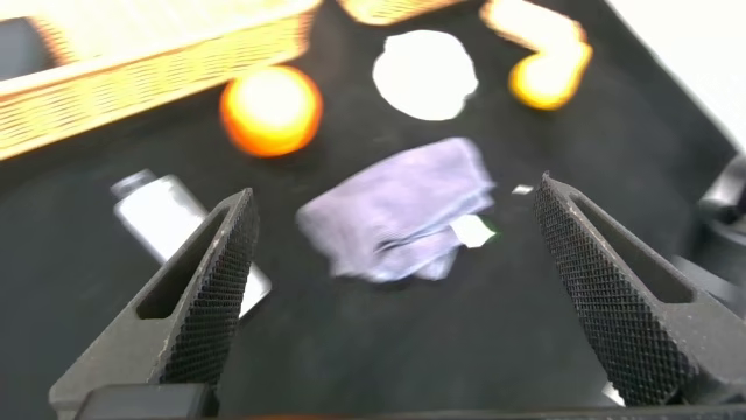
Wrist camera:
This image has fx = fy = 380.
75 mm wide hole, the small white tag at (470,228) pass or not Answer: Yes
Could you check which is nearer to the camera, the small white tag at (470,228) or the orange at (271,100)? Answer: orange
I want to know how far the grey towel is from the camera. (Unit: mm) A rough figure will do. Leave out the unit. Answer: 319
